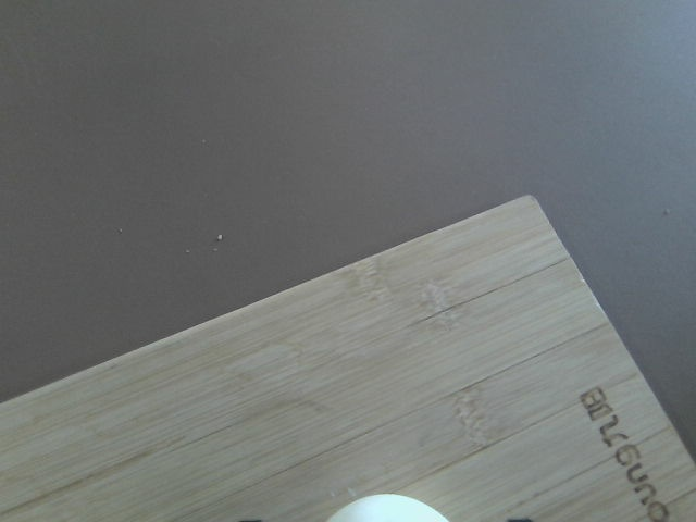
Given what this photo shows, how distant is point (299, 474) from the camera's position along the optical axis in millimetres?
187

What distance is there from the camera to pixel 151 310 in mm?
220

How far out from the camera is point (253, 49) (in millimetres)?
267

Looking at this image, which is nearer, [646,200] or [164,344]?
[164,344]

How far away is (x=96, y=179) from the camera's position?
9.39 inches

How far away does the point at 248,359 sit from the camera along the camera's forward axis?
0.200 m

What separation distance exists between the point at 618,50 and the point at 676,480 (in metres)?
0.219

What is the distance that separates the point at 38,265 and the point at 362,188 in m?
0.150

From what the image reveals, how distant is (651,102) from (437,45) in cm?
11.8

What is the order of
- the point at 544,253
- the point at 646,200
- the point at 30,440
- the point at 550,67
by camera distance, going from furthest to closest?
the point at 550,67 > the point at 646,200 > the point at 544,253 > the point at 30,440

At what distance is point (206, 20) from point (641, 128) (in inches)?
9.31

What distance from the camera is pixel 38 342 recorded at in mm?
213

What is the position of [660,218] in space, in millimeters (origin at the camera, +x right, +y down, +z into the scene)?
(152, -22, 246)

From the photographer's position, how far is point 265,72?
26.2cm

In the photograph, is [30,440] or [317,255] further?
[317,255]

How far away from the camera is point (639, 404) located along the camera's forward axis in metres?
0.201

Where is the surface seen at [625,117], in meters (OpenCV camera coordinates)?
(0.145, -0.076, 0.264)

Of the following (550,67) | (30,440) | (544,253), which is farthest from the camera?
(550,67)

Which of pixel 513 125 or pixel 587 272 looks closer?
pixel 587 272

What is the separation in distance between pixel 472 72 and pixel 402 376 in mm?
167

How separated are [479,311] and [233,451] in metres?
0.111

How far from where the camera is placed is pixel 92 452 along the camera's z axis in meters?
0.186

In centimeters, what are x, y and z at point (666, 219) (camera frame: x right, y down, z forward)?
(15.5, -2.2, 24.6)
